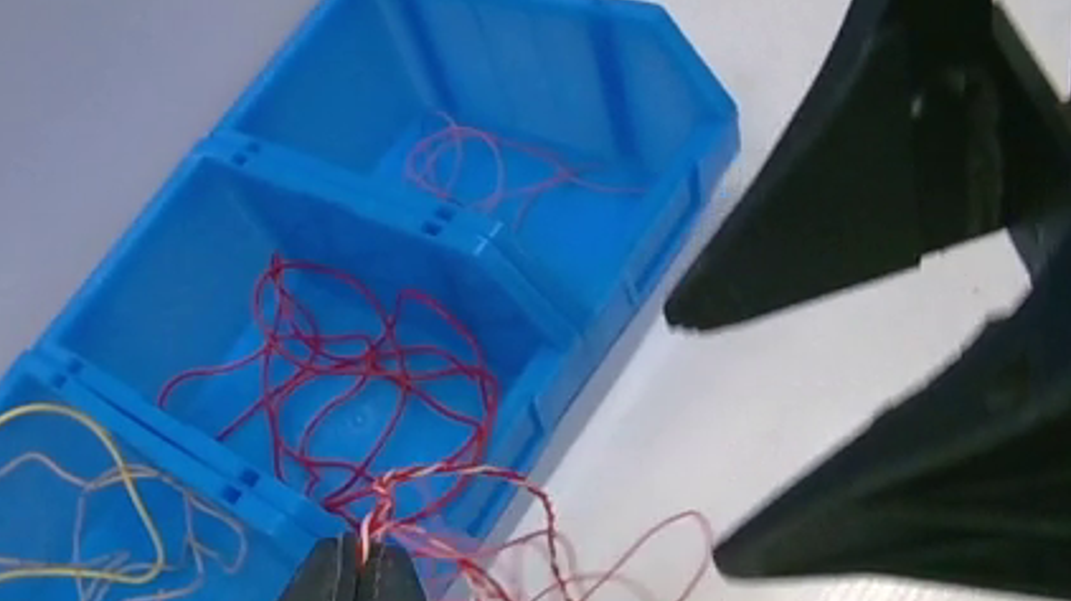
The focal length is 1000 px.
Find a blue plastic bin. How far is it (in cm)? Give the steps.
Pixel: (584, 82)
Edges: (315, 8), (693, 216)
Size in the image = √((693 - 315)² + (216 - 8)²) = 431 px
True size ≈ 24.7 cm
Distance from the camera = focal length · true size / size in the image = 1000 · 24.7 / 431 = 57.3 cm
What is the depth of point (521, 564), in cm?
49.1
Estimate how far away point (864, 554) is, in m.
0.184
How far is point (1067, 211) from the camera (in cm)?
18.4
